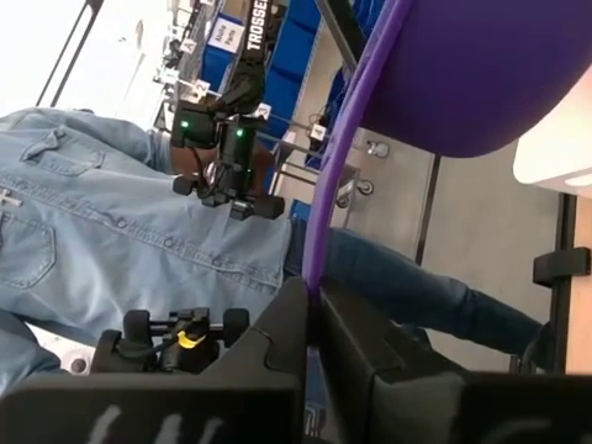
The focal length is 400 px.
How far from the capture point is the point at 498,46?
0.088 metres

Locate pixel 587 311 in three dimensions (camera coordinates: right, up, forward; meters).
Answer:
(0.249, -0.077, 0.359)

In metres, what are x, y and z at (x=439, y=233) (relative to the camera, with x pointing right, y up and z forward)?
(0.743, -0.061, 2.136)

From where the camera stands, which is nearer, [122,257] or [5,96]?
[122,257]

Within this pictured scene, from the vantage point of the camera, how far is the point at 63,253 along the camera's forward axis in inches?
24.12

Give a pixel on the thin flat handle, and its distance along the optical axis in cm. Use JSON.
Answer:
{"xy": [316, 274], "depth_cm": 9.9}

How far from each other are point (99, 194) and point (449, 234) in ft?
5.831

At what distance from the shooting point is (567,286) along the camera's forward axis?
0.385 meters

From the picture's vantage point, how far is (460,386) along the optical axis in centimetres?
3.7

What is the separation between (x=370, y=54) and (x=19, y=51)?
11.270ft

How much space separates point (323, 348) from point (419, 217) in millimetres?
2413

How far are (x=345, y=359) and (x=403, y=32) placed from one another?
0.222 ft

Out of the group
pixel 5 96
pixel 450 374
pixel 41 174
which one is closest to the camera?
pixel 450 374

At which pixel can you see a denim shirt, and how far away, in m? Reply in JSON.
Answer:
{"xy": [54, 222], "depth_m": 0.614}

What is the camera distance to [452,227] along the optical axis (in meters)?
2.044

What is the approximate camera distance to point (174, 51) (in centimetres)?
289.2

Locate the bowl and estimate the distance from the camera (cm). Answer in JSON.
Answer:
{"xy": [486, 68], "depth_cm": 9.1}

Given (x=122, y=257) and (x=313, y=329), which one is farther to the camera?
(x=122, y=257)

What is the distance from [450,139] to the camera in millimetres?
105

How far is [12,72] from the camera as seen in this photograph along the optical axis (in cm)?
264.5
